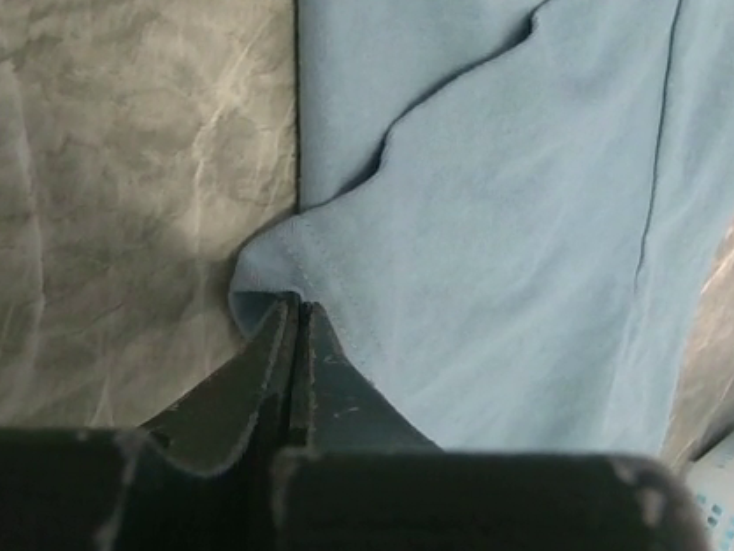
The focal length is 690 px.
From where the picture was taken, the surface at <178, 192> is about 13.1 cm away.
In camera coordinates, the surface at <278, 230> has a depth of 15.2 cm.
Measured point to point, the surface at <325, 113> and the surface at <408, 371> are 9.0 cm apart.
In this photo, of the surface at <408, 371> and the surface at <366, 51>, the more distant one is the surface at <408, 371>.
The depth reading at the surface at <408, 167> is 17.2 cm.
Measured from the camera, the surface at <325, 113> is 14.7 cm away.
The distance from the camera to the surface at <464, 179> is 19.0 cm.
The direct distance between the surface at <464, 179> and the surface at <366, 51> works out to 5.4 cm.
